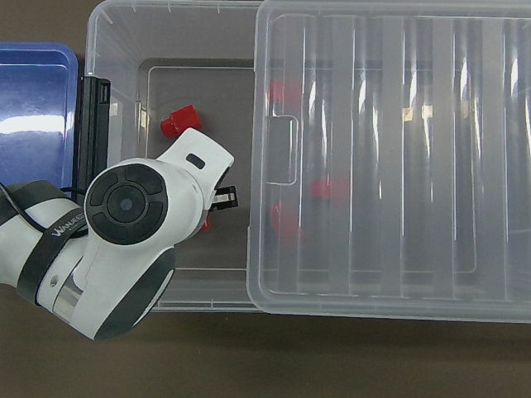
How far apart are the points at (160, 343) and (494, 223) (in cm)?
49.2
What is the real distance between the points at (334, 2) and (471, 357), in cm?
53.9
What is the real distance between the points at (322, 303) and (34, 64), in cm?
56.4
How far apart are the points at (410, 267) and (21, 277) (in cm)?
42.5
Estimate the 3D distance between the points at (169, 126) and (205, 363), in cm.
34.9
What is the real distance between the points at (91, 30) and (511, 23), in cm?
52.6
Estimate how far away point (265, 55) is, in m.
0.695
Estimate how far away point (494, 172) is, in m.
0.677
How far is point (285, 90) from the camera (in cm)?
69.3
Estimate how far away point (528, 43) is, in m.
0.708
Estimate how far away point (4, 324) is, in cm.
82.2
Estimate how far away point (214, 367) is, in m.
0.821
